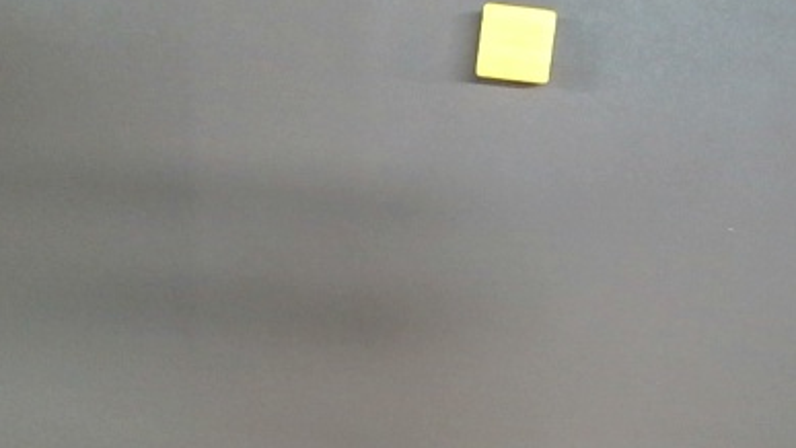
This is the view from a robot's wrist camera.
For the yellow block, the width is 54 millimeters.
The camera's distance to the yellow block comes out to 541 millimeters.
